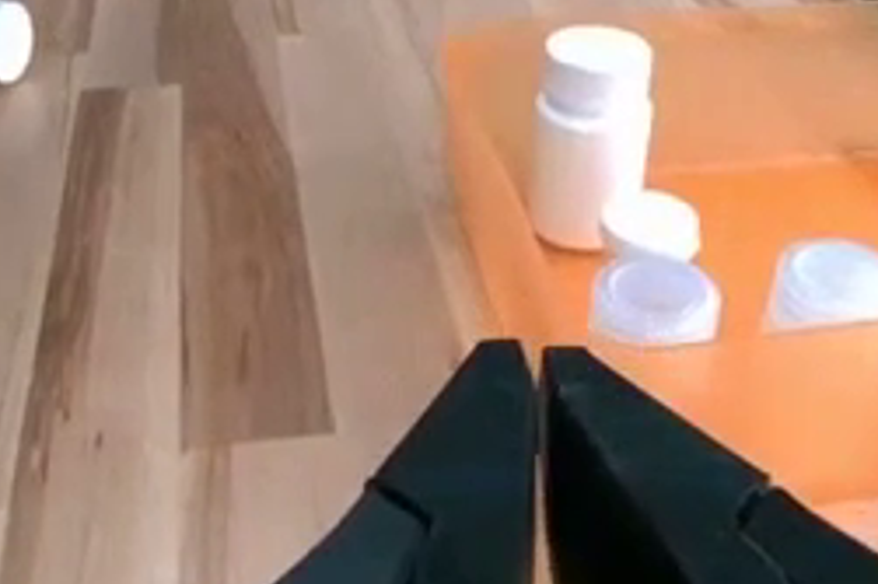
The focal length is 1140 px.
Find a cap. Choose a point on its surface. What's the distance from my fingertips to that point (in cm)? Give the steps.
Where the fingertips would meet: pixel (549, 385), depth ≈ 10.9 cm
Cap: pixel (655, 298), depth ≈ 28.1 cm
Forward = object depth − fingertip depth = 28.1 − 10.9 = 17.2 cm
Right of the fingertips ≈ 4.3 cm
Down from the fingertips ≈ 0.8 cm
Straight-line distance = √(forward² + right² + down²) = √(17.2² + 4.3² + 0.8²) = 17.7 cm
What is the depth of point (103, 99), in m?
0.494
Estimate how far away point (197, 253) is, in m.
0.400
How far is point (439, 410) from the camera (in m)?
0.089
